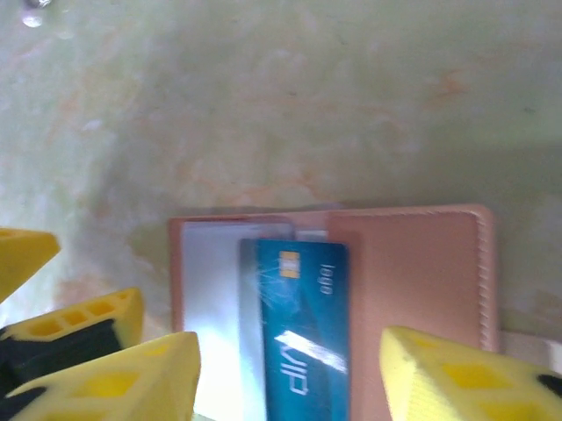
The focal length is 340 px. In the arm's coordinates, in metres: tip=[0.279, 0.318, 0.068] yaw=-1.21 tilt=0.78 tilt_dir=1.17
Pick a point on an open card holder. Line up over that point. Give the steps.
Open card holder: pixel (413, 263)
Spot straight below the gripper: (365, 310)
Offset right in the image ≈ 0.019 m
Offset up in the image ≈ 0.019 m
Image right, in the arm's axes = (cos(yaw), sin(yaw)) = (cos(-1.21), sin(-1.21)) = (0.353, -0.936)
Image up, in the arm's axes = (-sin(yaw), cos(yaw)) = (0.936, 0.353)
Move = offset right × image right + offset up × image up = 0.019 × (0.353, -0.936) + 0.019 × (0.936, 0.353) = (0.024, -0.011) m
Target = tip + move = (0.279, 0.318) + (0.024, -0.011) = (0.303, 0.307) m
Distance to move = √(0.024² + (-0.011)²) = 0.026 m
Already lined up (within 0.02 m)? 0.026 ≥ 0.02, so no
